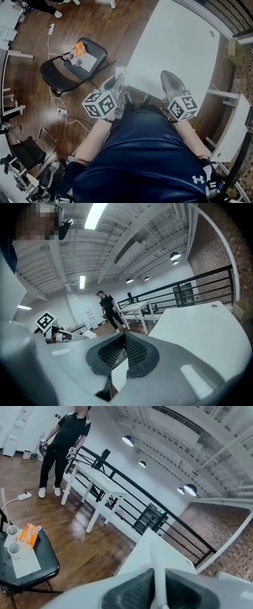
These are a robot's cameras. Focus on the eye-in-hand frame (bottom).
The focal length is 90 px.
### Estimate how far the spot at <178, 479> lies from the spot at <211, 532> in the physical scene. I need it in feet.
12.2 feet

### Estimate how far the spot at <203, 546> lies from the spot at <231, 473> in the physical scene. I need it in feet.
6.8 feet

### Estimate how far the spot at <239, 510> lies from the spot at <210, 535> in the physical scene. I need it in feet.
3.4 feet

### Looking at this photo, what's the depth of the spot at <178, 479>? I need it in feet.
15.4 feet

### between the spot at <231, 473> and the spot at <210, 535> which is further from camera
the spot at <210, 535>

